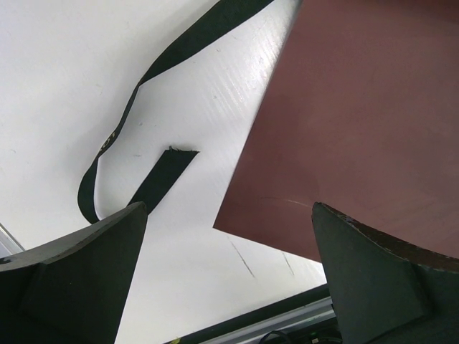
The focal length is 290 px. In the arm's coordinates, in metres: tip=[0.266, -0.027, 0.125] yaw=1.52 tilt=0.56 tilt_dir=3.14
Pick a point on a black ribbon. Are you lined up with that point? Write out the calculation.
Black ribbon: at (228, 13)
Where the gripper would land: (222, 148)
Error right in the image ≈ 0.006 m
Error up in the image ≈ 0.106 m
Image right, in the arm's axes = (cos(yaw), sin(yaw)) = (cos(1.52), sin(1.52)) = (0.051, 0.999)
Image up, in the arm's axes = (-sin(yaw), cos(yaw)) = (-0.999, 0.051)
Move = error right · image right + error up · image up = 0.006 · (0.051, 0.999) + 0.106 · (-0.999, 0.051) = (-0.106, 0.011) m
New position = tip + move = (0.266, -0.027) + (-0.106, 0.011) = (0.160, -0.016) m
Length of the move = √((-0.106)² + 0.011²) = 0.107 m
Lined up (within 0.02 m)? 0.107 ≥ 0.02, so no
